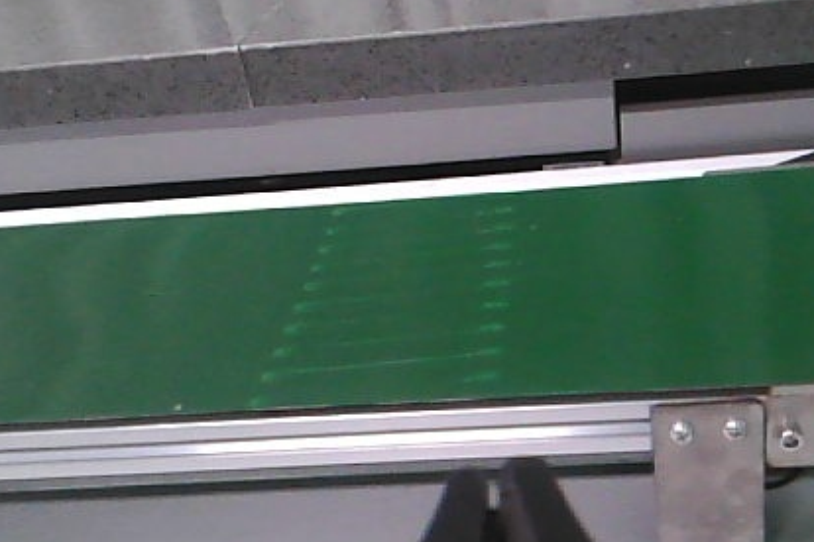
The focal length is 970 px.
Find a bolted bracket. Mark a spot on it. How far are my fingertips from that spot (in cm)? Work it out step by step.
Where the fingertips would meet: pixel (514, 539), depth ≈ 11.7 cm
Bolted bracket: pixel (706, 442), depth ≈ 29.8 cm
Forward = object depth − fingertip depth = 29.8 − 11.7 = 18.1 cm
Right of the fingertips ≈ 6.4 cm
Down from the fingertips ≈ 2.0 cm
Straight-line distance = √(forward² + right² + down²) = √(18.1² + 6.4² + 2.0²) = 19.3 cm
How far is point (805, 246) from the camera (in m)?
0.362
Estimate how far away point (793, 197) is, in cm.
39.5
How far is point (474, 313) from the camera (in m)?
0.346
